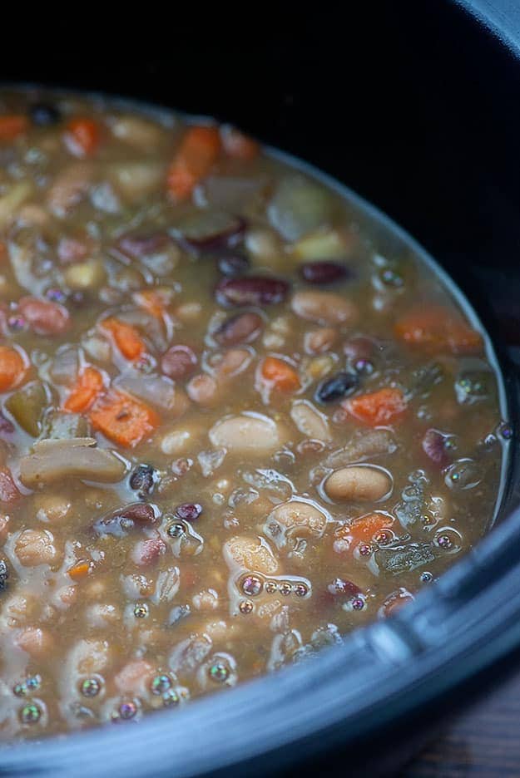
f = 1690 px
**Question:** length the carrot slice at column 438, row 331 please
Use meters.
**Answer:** Roughly 0.021 m

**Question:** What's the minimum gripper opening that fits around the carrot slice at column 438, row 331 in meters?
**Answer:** Roughly 0.011 m

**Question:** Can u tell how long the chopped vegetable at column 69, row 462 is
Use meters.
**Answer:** Roughly 0.023 m

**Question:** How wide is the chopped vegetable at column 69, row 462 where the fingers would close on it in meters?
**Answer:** Roughly 0.009 m

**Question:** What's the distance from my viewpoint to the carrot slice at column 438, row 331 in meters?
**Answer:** Roughly 0.418 m

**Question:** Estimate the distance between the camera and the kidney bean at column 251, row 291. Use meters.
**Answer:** Roughly 0.421 m

